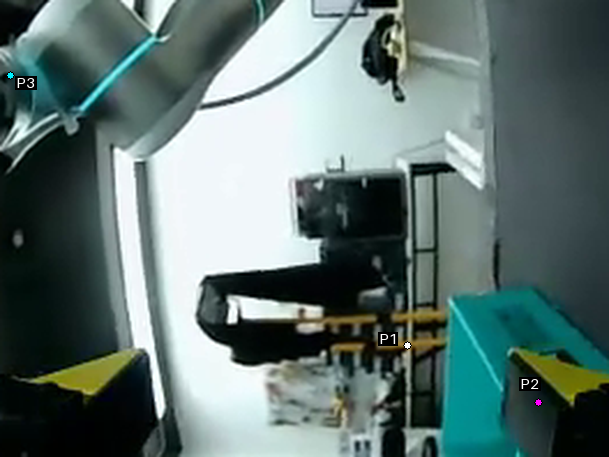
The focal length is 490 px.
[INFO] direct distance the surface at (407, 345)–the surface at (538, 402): 9 ft
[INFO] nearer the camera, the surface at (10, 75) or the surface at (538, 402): The surface at (538, 402)
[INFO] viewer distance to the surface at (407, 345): 9 ft
